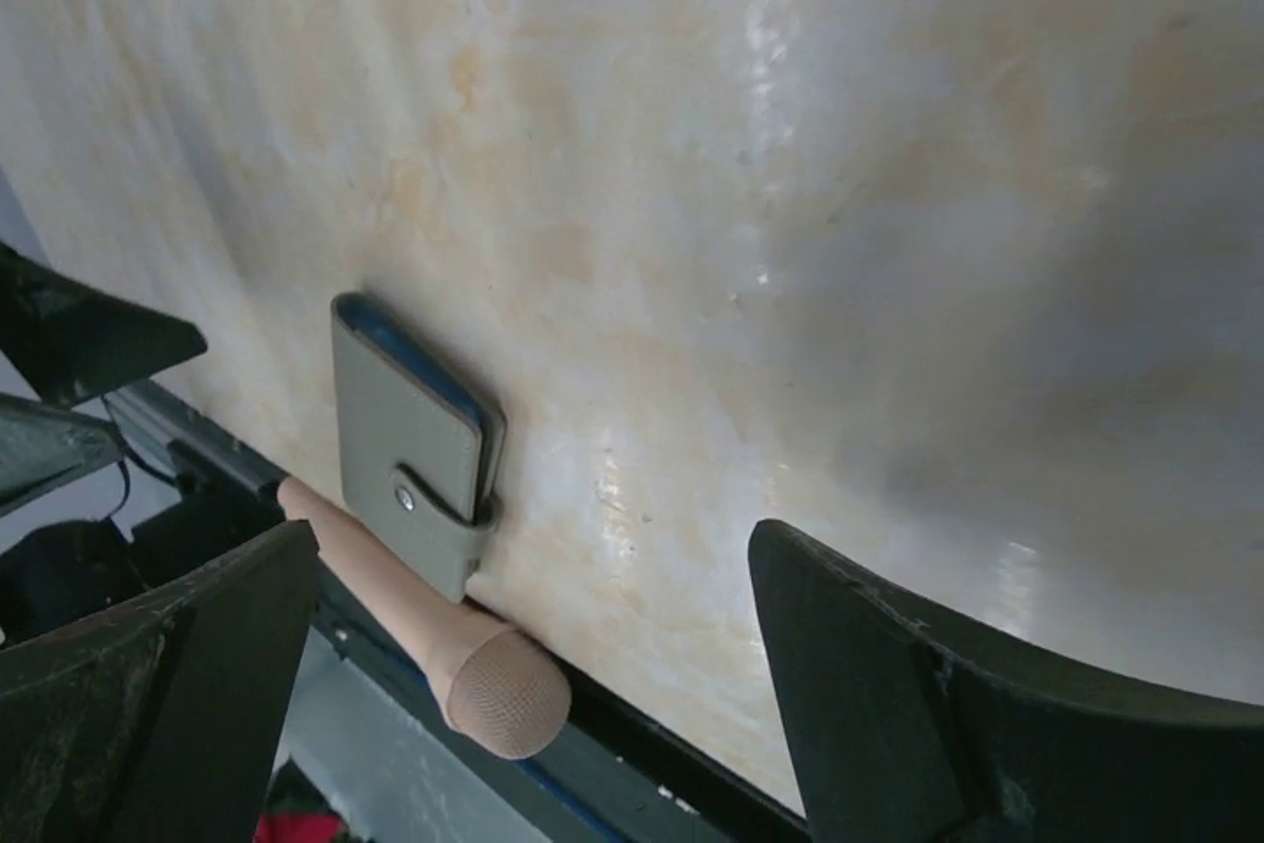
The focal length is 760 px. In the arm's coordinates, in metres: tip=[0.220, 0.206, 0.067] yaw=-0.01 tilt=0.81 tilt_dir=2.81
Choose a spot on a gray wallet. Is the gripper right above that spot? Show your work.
Gray wallet: pixel (420, 422)
Going straight down, the gripper lands at: (697, 417)
Gap right in the picture: about -0.091 m
Gap up in the picture: about -0.040 m
Picture right, in the arm's axes = (cos(yaw), sin(yaw)) = (cos(-0.01), sin(-0.01)) = (1.000, -0.010)
Picture up, in the arm's axes = (-sin(yaw), cos(yaw)) = (0.010, 1.000)
Move = gap right * picture right + gap up * picture up = -0.091 * (1.000, -0.010) + (-0.040) * (0.010, 1.000) = (-0.091, -0.039) m
Goal = tip + move = (0.220, 0.206) + (-0.091, -0.039) = (0.129, 0.167) m
Length of the move = sqrt((-0.091)^2 + (-0.039)^2) = 0.099 m
Lined up (within 0.02 m)? 0.099 >= 0.02, so no
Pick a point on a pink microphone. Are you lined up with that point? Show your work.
Pink microphone: pixel (499, 684)
Going straight down, the gripper lands at: (697, 417)
Gap right in the picture: about -0.057 m
Gap up in the picture: about -0.147 m
Picture right, in the arm's axes = (cos(yaw), sin(yaw)) = (cos(-0.01), sin(-0.01)) = (1.000, -0.010)
Picture up, in the arm's axes = (-sin(yaw), cos(yaw)) = (0.010, 1.000)
Move = gap right * picture right + gap up * picture up = -0.057 * (1.000, -0.010) + (-0.147) * (0.010, 1.000) = (-0.058, -0.146) m
Goal = tip + move = (0.220, 0.206) + (-0.058, -0.146) = (0.162, 0.060) m
Length of the move = sqrt((-0.058)^2 + (-0.146)^2) = 0.157 m
Lined up (within 0.02 m)? 0.157 >= 0.02, so no
